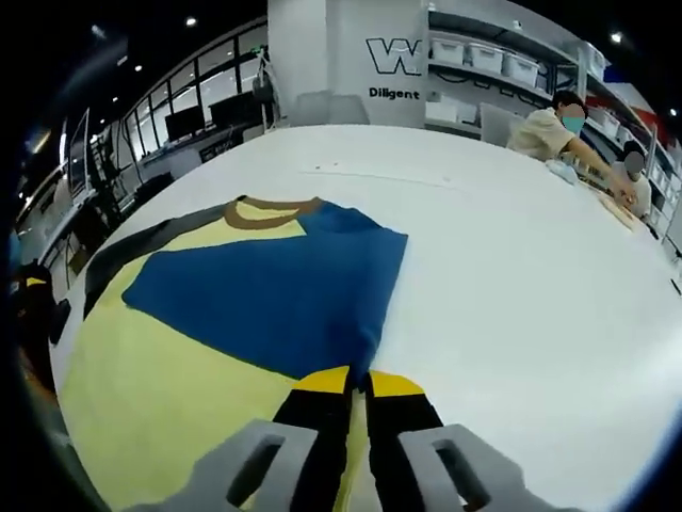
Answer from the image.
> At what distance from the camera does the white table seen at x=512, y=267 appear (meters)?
0.185 metres
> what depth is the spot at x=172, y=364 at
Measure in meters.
0.118 metres
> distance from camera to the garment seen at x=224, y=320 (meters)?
0.147 metres
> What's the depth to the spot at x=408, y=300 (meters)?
0.164 metres
